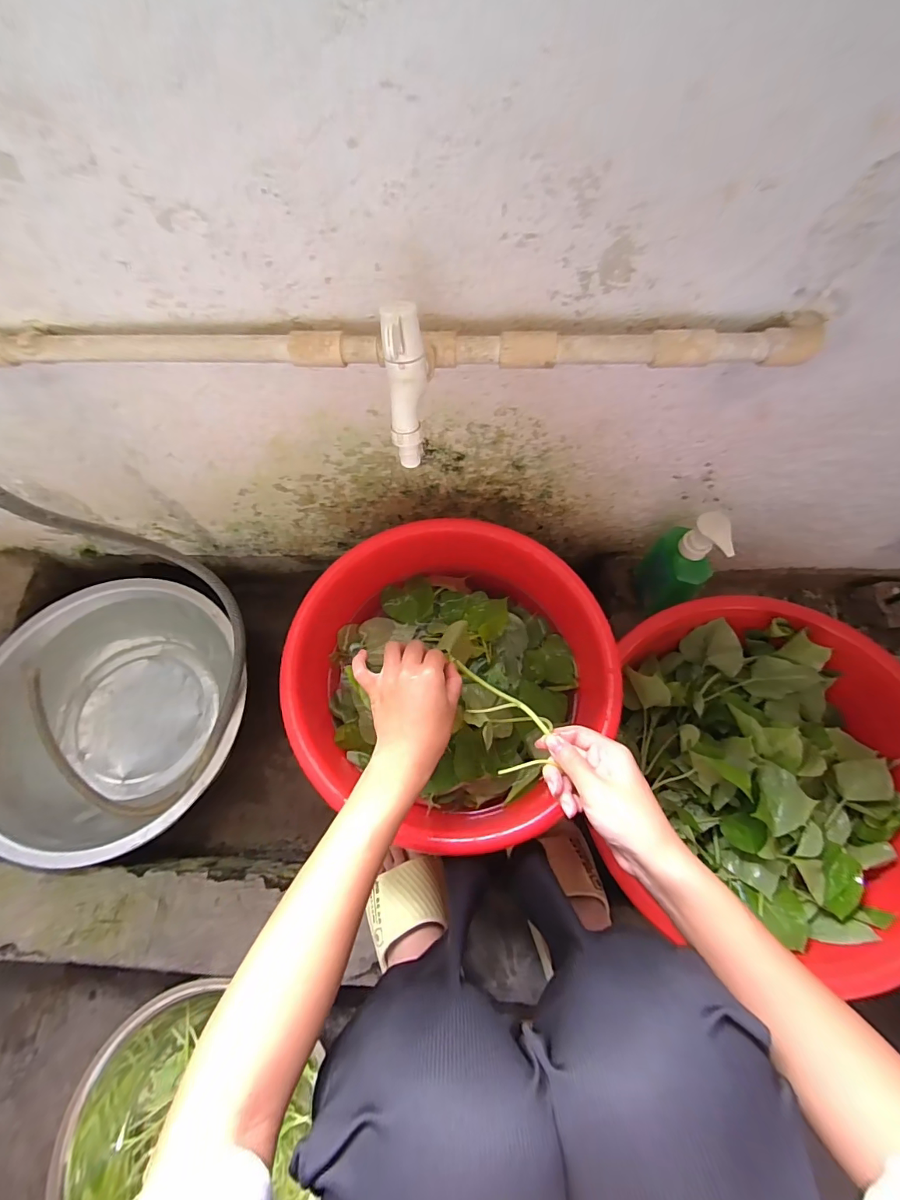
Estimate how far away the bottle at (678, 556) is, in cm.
62.7
